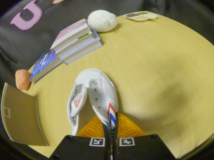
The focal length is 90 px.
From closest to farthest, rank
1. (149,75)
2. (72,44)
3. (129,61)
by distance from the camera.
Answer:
(149,75) → (129,61) → (72,44)

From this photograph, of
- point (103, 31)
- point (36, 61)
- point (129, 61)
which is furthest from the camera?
point (36, 61)

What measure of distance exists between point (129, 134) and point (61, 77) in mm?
297

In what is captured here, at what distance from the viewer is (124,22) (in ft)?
1.205

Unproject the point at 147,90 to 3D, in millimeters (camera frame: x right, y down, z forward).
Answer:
(81, 25, 167)

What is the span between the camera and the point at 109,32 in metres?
0.350

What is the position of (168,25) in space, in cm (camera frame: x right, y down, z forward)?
(26.9, -28.1, 25.1)

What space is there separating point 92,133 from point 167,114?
13.2 cm

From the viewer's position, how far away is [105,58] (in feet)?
0.865

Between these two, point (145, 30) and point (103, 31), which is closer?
point (145, 30)

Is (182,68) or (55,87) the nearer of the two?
(182,68)

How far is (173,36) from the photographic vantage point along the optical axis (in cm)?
21.4

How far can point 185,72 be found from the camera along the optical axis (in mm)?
149

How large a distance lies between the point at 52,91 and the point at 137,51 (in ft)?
1.051

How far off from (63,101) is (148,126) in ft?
0.750

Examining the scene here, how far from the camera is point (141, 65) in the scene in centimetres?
20.4

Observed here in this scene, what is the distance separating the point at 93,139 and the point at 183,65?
0.811 ft

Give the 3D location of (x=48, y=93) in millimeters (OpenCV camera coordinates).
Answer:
(-219, 58, 281)

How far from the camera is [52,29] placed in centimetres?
48.1

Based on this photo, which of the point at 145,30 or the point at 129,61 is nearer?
the point at 129,61

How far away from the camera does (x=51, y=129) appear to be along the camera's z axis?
0.193m

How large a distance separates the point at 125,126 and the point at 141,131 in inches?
0.92

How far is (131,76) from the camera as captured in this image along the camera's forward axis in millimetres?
198
